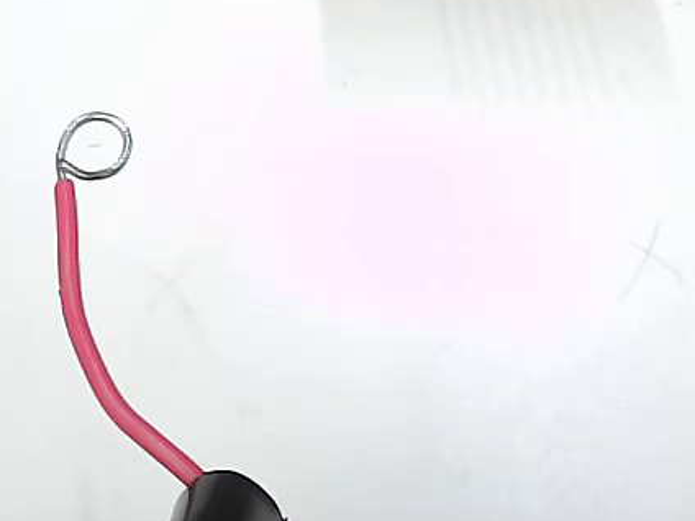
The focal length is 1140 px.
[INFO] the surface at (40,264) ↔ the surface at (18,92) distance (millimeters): 49
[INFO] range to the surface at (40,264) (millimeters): 250
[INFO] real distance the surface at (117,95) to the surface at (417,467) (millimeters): 116
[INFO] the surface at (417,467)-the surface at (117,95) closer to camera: surface at (417,467)
